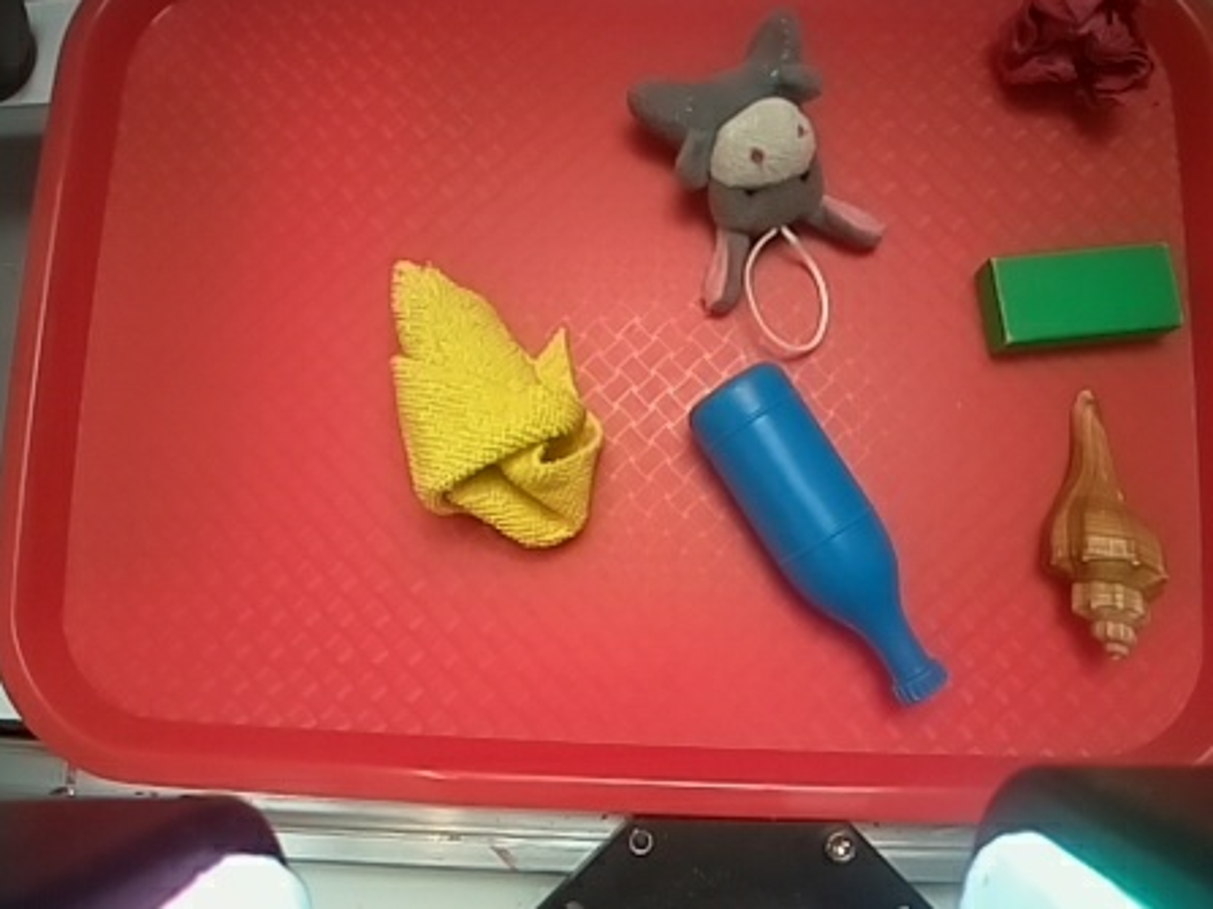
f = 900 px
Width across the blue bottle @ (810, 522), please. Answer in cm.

about 3.3 cm

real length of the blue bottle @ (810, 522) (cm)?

about 11.1 cm

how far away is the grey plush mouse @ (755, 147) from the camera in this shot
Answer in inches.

about 10.8 in

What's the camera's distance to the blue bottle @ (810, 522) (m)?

about 0.259 m

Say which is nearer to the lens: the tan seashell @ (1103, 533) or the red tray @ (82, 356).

the tan seashell

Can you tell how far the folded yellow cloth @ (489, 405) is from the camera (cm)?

about 26.9 cm

